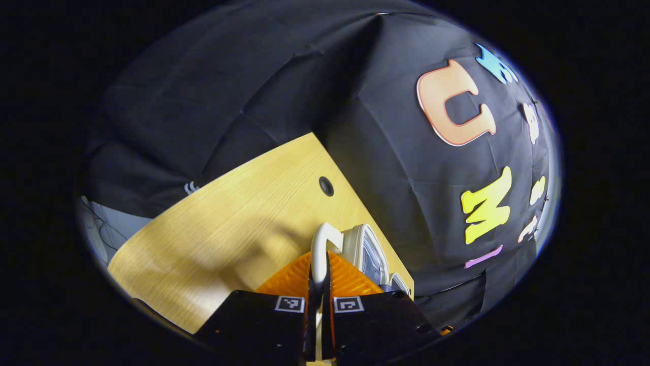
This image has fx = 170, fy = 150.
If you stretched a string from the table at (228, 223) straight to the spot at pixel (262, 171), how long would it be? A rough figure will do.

10 centimeters.

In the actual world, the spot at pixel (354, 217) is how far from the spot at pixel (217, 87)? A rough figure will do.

51 centimeters.

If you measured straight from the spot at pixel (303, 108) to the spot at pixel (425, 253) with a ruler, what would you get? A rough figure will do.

79 centimeters.

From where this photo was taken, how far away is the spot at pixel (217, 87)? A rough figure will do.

25 centimeters.

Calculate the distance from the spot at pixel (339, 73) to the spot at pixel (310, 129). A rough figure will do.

19 centimeters.

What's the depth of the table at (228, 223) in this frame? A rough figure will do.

13 centimeters.

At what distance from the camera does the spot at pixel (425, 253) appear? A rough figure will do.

55 centimeters.

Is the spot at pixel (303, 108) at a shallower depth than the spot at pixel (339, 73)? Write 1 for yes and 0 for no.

0

